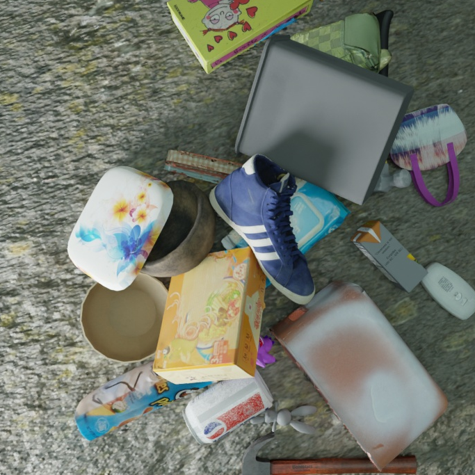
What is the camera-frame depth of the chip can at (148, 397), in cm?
104.4
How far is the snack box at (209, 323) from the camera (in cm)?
99.4
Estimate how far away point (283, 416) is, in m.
1.07
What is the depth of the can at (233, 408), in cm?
105.0
